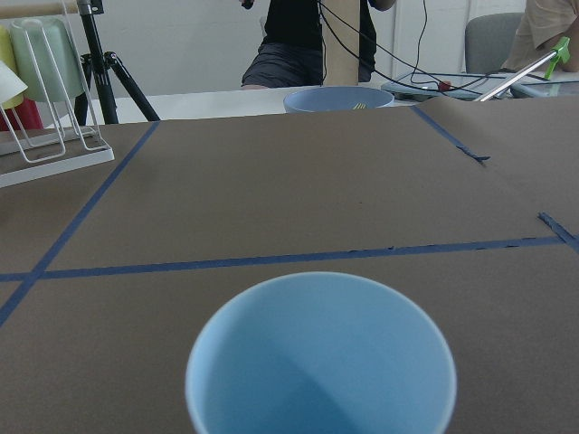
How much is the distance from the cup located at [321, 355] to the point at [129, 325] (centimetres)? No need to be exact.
14 cm
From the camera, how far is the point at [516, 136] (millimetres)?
519 mm
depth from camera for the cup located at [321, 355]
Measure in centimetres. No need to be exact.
19 cm
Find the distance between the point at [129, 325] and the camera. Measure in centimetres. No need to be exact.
26 cm
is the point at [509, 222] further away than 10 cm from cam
yep
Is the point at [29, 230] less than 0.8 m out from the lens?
yep
